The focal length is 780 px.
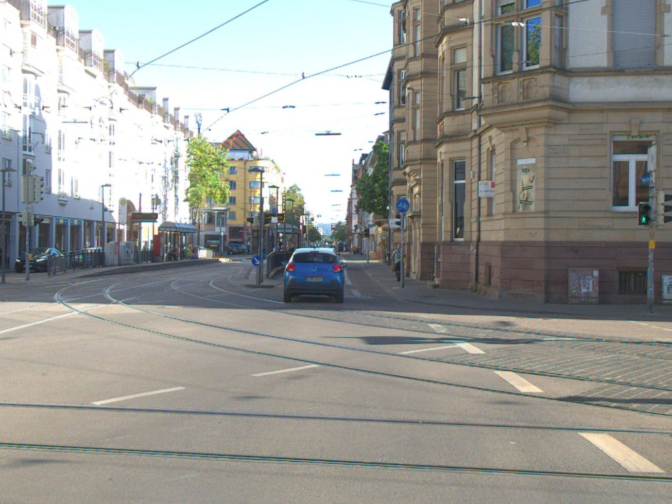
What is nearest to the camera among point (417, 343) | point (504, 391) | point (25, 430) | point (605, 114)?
point (25, 430)

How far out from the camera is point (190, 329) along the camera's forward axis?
1531 centimetres

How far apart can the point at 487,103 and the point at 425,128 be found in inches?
552

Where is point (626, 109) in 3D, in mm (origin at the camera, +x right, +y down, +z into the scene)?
(8289, -3894, 22505)

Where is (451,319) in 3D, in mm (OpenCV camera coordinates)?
(2597, 1441, 17701)

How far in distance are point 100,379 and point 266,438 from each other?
357 centimetres

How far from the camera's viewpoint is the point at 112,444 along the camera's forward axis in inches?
273

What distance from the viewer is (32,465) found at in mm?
6288

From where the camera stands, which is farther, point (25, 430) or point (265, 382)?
point (265, 382)

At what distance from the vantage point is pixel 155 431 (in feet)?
24.2

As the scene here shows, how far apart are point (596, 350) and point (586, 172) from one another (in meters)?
10.9

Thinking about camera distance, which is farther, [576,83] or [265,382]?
[576,83]

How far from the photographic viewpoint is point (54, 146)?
57.1 metres

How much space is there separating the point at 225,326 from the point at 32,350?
423 cm

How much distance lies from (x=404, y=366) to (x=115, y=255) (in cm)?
3792

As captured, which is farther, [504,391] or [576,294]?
[576,294]

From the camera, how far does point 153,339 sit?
1372 cm

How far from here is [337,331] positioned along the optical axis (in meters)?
15.2

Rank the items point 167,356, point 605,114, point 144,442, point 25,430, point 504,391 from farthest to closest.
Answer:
point 605,114 > point 167,356 > point 504,391 > point 25,430 > point 144,442

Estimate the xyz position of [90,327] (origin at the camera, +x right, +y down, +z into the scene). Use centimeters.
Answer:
(-483, 142, 1541)

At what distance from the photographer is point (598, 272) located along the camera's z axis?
875 inches

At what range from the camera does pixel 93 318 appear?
17327mm

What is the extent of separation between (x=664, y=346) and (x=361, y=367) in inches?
227
